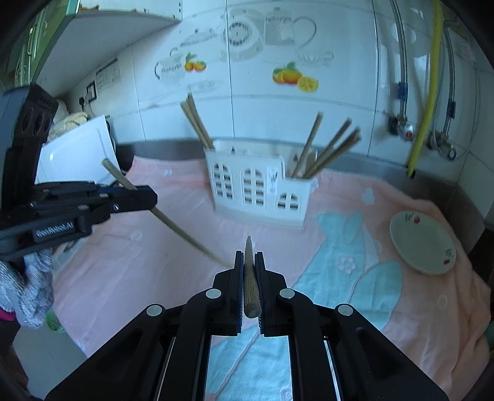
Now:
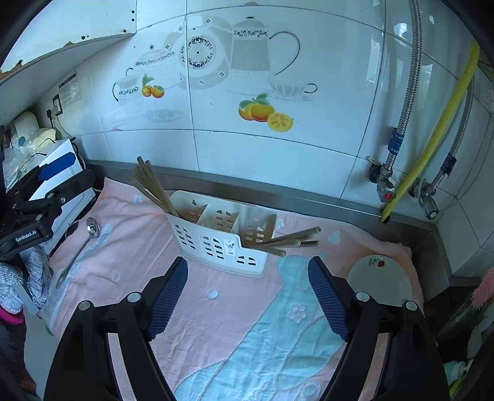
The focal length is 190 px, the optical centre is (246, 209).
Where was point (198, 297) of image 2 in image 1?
[232, 249]
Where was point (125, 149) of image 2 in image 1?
[160, 124]
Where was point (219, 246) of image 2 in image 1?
[261, 181]
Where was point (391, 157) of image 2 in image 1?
[403, 103]
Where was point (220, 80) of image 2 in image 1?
[256, 54]
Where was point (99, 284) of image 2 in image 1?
[115, 243]
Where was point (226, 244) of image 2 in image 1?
[269, 175]
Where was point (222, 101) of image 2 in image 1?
[258, 69]
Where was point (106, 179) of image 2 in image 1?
[136, 158]
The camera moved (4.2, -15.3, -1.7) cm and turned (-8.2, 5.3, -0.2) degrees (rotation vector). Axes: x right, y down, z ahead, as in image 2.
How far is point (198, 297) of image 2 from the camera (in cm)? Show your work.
In image 1: (232, 249)
Lens distortion: too large to triangulate
Depth: about 34.1 cm
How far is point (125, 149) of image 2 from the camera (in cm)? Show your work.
In image 1: (160, 124)
Lens distortion: too large to triangulate
Depth: about 44.3 cm
